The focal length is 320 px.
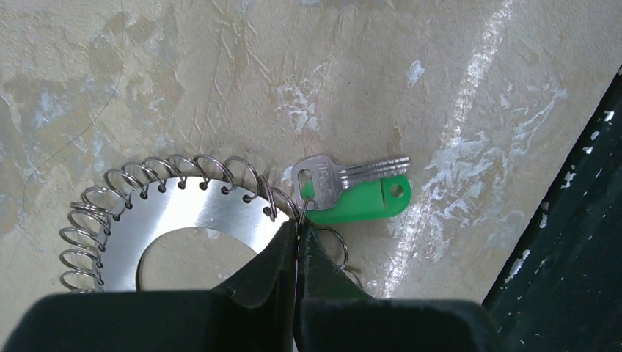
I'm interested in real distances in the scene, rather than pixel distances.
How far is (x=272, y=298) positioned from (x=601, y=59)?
0.481 ft

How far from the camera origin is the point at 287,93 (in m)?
0.140

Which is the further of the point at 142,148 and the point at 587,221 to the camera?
the point at 142,148

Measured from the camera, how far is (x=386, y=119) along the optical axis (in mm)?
136

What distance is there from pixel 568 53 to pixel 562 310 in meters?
0.112

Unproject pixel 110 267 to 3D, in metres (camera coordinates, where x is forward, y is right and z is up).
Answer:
(0.176, -0.116, -0.050)

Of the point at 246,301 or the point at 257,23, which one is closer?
the point at 246,301

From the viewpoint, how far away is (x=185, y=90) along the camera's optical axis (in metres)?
0.147

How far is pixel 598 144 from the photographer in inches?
4.86

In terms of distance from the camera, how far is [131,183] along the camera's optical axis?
0.164 m

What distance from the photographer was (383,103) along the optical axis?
135 mm

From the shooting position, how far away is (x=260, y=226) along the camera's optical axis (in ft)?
0.514

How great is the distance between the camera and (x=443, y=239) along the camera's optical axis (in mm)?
146

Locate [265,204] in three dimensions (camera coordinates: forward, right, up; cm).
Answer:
(15.3, -2.5, -1.2)

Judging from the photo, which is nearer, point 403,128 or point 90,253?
point 403,128

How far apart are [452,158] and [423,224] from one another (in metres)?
0.033

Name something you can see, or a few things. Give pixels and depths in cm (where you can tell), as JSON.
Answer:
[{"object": "mottled tan table", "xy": [220, 73], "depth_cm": 14.3}, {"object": "bright green plastic tag", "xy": [359, 204], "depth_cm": 14.0}, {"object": "keyring", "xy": [194, 209]}]

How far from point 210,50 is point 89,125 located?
7.8cm
